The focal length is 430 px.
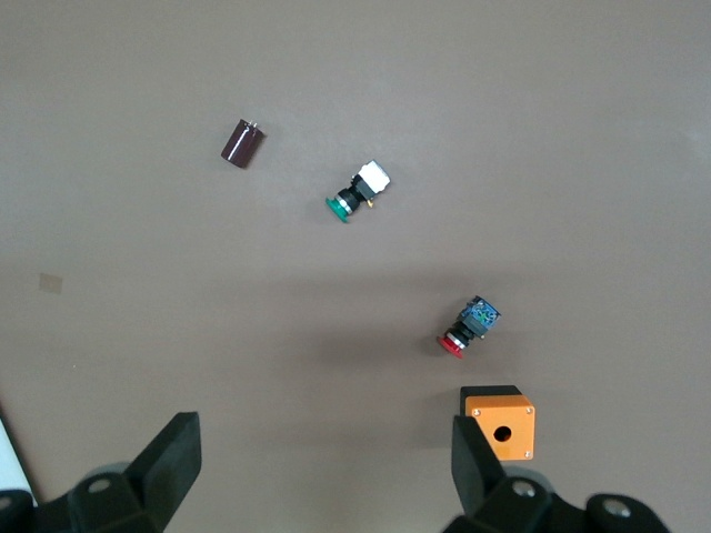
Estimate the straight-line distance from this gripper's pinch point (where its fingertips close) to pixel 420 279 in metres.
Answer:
0.41

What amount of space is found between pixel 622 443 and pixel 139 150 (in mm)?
753

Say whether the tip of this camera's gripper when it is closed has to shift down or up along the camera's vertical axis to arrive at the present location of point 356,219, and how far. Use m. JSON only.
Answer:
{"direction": "up", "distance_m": 0.122}

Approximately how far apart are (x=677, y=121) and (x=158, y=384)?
0.75 m

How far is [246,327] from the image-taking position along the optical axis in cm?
57.0

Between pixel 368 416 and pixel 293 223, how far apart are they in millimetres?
281

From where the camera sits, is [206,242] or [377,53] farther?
[206,242]

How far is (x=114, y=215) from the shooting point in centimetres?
54.9

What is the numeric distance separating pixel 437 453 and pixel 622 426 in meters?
0.26

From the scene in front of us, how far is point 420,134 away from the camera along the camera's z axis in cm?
53.0

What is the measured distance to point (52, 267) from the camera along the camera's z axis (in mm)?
560

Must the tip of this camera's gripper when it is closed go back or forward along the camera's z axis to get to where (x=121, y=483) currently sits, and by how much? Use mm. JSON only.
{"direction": "back", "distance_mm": 51}

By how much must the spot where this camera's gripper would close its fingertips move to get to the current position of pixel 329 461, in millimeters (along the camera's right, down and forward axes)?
(-30, 211, 435)

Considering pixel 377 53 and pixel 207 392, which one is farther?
pixel 207 392

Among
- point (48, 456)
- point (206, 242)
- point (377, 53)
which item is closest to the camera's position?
point (377, 53)

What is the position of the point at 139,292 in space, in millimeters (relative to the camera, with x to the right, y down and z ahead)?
(-289, 32, 564)

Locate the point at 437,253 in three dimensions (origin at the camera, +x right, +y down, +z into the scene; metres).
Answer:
(0.101, -0.019, 0.552)

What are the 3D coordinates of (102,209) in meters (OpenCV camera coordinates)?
(-0.328, -0.076, 0.548)

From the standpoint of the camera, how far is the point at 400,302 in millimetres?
563

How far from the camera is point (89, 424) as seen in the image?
59.4 centimetres

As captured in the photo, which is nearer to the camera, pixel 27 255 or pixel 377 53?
pixel 377 53

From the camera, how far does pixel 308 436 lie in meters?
0.59

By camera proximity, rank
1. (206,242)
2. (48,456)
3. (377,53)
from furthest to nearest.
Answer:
1. (48,456)
2. (206,242)
3. (377,53)

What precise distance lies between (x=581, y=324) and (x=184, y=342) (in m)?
0.53

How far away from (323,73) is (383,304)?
0.975 feet

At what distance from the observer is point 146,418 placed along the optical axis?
59.2 cm

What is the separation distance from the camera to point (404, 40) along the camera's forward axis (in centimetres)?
51.3
